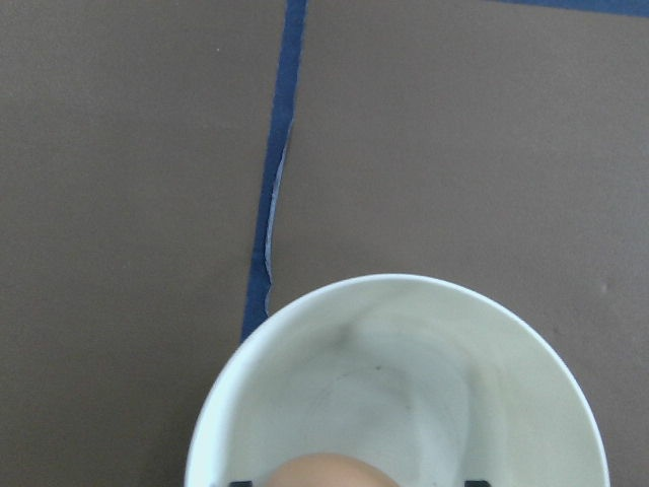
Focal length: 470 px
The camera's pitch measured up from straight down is 11 deg.
